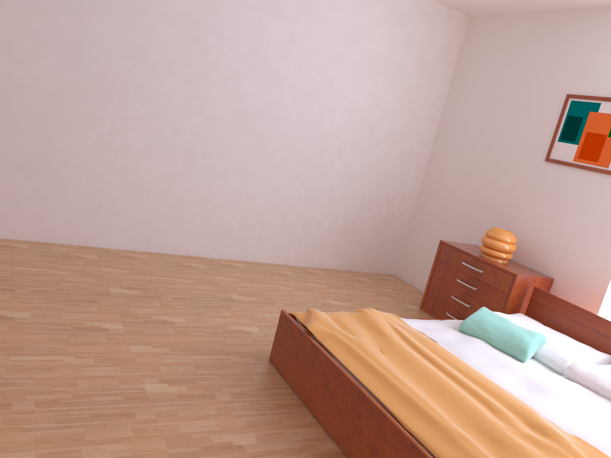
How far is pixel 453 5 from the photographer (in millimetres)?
4712

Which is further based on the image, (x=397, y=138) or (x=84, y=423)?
(x=397, y=138)

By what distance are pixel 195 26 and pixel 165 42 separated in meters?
0.25

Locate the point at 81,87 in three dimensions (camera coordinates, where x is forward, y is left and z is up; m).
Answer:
(3.66, 1.55, 0.98)

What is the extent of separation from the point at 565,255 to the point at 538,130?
40.4 inches

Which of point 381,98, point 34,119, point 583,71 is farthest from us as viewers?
point 381,98

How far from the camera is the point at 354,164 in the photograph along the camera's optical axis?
4853 millimetres

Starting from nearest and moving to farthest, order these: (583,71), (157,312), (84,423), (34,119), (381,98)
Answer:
(84,423) → (157,312) → (34,119) → (583,71) → (381,98)

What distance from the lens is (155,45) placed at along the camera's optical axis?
12.5 feet

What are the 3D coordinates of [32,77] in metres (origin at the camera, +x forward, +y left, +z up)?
(3.51, 1.81, 1.01)

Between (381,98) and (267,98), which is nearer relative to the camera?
(267,98)

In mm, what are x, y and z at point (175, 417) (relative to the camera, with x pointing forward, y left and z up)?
(2175, 533, -774)

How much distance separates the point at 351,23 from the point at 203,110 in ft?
4.80

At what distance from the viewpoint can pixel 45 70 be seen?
3.53 m

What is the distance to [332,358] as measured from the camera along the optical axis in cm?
239

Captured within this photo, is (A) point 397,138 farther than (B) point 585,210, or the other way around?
(A) point 397,138

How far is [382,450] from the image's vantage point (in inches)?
79.0

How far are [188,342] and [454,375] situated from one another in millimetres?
1387

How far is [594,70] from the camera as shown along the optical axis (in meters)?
3.83

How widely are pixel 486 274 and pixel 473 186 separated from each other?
104 centimetres

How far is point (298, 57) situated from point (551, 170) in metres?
2.17

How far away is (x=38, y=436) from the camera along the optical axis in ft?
6.13

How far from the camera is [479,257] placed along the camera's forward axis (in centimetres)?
402
